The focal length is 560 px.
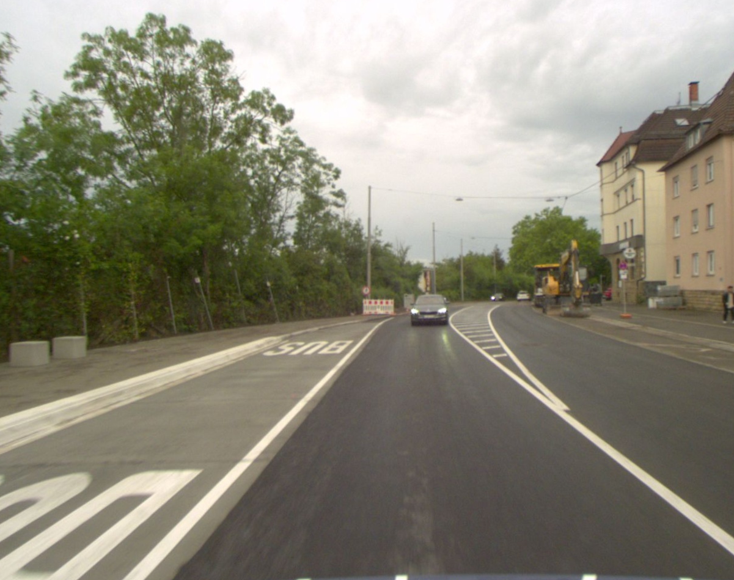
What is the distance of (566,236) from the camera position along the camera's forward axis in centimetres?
7421

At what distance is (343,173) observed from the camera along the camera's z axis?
4127cm

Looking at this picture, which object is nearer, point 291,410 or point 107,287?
point 291,410

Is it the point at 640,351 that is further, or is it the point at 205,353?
the point at 205,353

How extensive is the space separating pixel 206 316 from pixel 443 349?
1187 cm

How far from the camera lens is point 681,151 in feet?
123

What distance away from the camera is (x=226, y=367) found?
13712 millimetres

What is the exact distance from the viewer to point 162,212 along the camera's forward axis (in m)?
19.1

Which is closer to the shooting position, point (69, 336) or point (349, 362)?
point (349, 362)

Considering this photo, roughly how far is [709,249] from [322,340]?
83.3 feet

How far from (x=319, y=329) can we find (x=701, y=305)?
24158mm

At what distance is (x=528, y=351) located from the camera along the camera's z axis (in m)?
14.5

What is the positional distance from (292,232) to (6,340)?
1072 inches

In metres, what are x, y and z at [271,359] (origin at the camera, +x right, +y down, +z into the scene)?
(-2.48, 1.84, 14.87)

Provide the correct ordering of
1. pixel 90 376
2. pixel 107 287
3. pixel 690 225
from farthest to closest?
1. pixel 690 225
2. pixel 107 287
3. pixel 90 376

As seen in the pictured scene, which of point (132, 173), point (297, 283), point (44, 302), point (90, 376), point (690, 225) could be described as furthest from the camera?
point (690, 225)

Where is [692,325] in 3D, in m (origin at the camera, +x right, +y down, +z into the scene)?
(13.13, 1.42, 21.51)

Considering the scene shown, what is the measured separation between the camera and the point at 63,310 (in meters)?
15.5

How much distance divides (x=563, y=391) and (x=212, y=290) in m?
19.2

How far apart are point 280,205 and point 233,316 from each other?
618 inches

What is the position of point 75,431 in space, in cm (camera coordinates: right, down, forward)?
(-379, 185, 755)

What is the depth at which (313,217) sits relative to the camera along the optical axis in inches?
1617

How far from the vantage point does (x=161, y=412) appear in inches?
335
